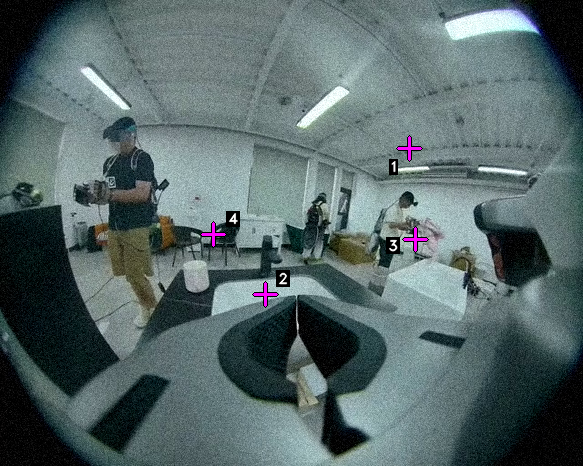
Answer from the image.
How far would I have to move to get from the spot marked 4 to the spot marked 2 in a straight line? About 2.22 meters.
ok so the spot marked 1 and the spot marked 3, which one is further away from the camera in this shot The spot marked 3.
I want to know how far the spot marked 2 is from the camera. About 0.54 meters.
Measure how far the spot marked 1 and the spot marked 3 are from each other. About 2.77 meters.
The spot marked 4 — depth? About 2.30 meters.
